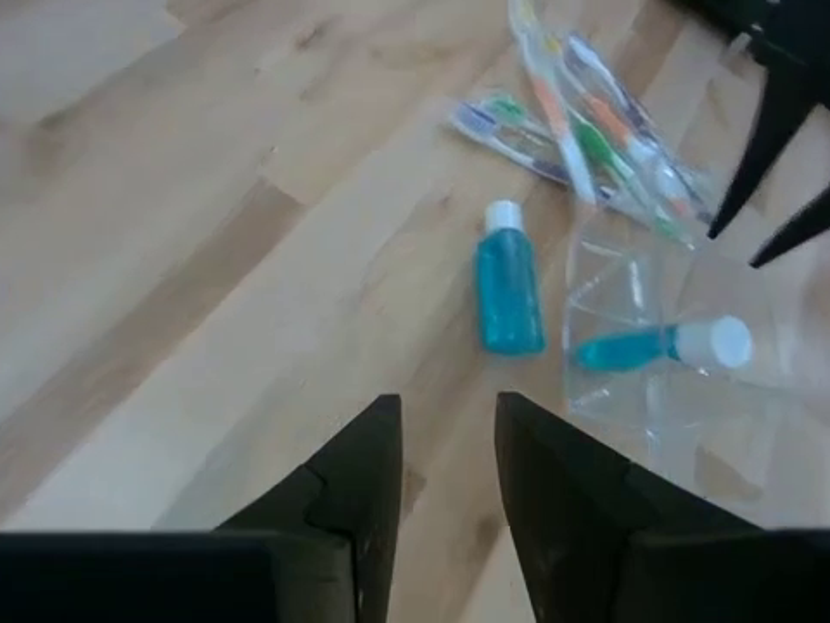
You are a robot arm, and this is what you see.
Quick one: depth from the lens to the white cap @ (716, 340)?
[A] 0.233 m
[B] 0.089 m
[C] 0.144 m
[A] 0.233 m
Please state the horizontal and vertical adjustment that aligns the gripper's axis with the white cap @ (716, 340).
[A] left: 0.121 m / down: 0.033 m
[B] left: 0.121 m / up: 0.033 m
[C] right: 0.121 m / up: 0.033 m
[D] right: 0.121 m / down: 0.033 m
[D] right: 0.121 m / down: 0.033 m
